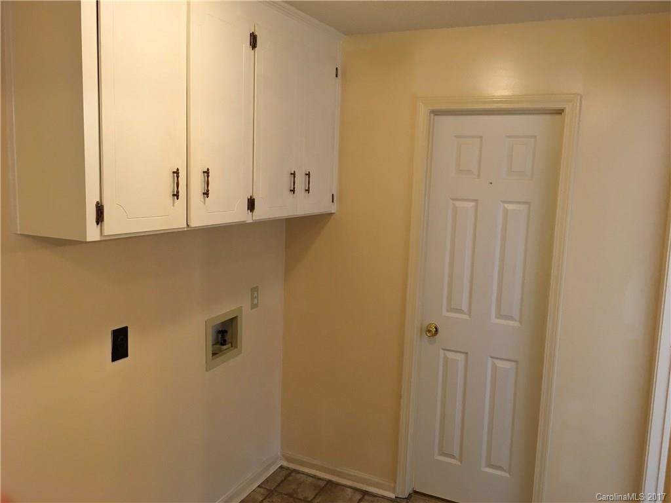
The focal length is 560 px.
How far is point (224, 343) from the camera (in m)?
2.702
